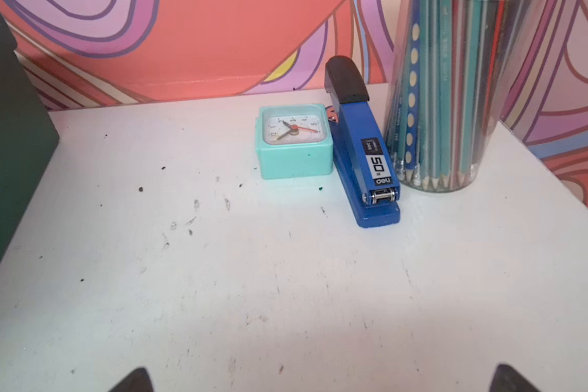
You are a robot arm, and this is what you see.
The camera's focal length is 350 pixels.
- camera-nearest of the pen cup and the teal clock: The pen cup
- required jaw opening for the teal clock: 6.2 cm
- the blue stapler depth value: 25.7 cm
